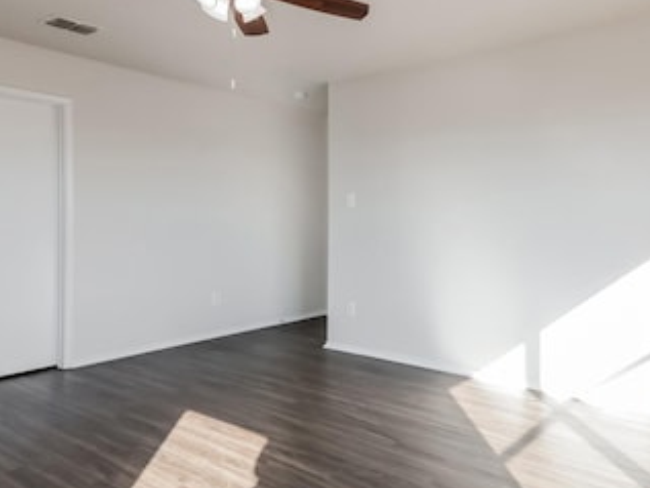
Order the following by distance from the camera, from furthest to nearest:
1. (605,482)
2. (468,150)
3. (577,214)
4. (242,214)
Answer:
(242,214)
(468,150)
(577,214)
(605,482)

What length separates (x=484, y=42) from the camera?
359 centimetres

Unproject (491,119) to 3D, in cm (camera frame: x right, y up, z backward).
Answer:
(126, 93, -375)

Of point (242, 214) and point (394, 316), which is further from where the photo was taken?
point (242, 214)

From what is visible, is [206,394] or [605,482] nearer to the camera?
[605,482]

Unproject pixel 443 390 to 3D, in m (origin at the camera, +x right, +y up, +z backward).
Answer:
(0.87, -1.04, -3.67)

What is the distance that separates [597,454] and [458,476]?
79 centimetres

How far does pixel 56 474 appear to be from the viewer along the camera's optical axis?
2.72 metres

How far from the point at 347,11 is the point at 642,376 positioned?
2.70 meters

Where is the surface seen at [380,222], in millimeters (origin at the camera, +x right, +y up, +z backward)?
(519, 190, -4552)

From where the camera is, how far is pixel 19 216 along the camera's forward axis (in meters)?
4.37

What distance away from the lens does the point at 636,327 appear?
3.00 m

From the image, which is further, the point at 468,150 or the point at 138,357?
the point at 138,357

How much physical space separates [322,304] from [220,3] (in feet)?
14.9

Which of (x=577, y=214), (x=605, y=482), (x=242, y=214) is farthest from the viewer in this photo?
(x=242, y=214)

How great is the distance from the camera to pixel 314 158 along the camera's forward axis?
627 centimetres

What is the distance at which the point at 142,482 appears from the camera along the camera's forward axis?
8.45 feet

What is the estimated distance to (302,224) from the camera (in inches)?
244

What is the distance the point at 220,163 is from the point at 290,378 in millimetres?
2388

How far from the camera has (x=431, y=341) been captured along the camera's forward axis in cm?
421

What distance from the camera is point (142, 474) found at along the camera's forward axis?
265 centimetres

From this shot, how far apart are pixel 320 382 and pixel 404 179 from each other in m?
1.76

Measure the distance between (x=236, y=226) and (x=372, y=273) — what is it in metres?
1.67
